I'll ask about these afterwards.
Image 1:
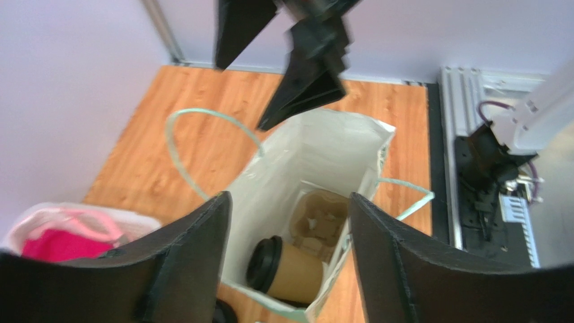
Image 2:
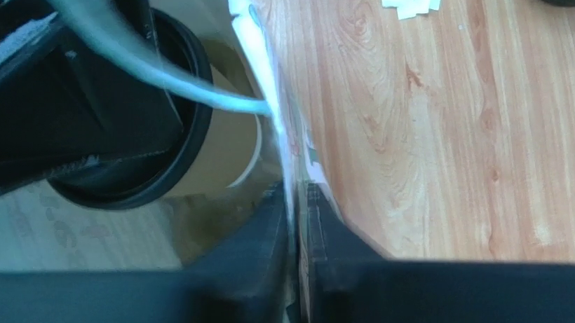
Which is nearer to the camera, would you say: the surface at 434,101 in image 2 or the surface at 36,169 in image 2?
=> the surface at 36,169 in image 2
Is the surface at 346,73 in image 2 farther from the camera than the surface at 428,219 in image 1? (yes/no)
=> no
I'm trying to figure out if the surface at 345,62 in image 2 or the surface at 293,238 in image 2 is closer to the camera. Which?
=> the surface at 293,238 in image 2
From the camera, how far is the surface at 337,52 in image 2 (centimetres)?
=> roughly 39.3 cm
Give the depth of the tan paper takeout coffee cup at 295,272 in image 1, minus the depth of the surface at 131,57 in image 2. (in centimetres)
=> 25.8 cm
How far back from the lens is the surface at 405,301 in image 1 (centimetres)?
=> roughly 7.7 cm
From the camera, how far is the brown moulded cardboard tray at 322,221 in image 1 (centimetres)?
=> roughly 49.5 cm
